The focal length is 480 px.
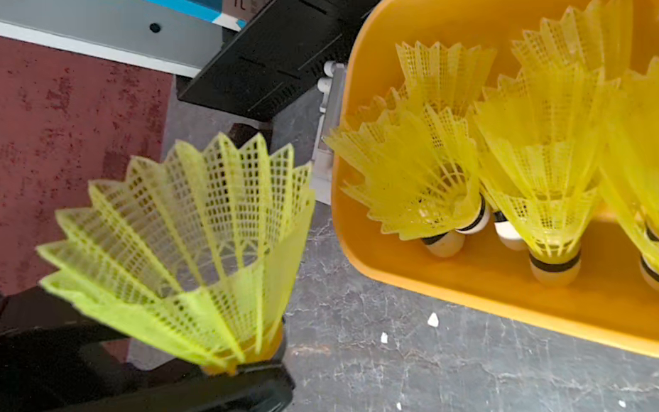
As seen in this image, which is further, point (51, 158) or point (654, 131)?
point (51, 158)

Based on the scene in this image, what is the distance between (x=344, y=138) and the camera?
267mm

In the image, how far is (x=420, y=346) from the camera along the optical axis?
0.33 metres

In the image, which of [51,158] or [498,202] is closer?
[498,202]

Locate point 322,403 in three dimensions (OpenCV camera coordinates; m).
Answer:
(-0.001, 0.147, 0.404)

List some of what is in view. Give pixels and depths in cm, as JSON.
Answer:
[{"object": "grey file", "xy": [68, 12], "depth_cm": 40.9}]

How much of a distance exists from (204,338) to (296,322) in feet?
1.01

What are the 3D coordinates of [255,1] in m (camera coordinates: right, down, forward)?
(-0.056, -0.154, 0.396)

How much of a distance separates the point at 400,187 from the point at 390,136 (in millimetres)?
28

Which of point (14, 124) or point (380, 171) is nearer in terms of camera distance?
point (380, 171)

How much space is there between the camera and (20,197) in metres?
0.70

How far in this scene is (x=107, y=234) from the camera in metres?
0.14

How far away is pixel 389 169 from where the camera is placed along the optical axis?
0.26 meters

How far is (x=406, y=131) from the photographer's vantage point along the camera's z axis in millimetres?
257

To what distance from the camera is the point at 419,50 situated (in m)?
0.27

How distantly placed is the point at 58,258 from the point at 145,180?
1.18 inches

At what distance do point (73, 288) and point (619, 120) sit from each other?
18.3 centimetres

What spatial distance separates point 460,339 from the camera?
0.995ft
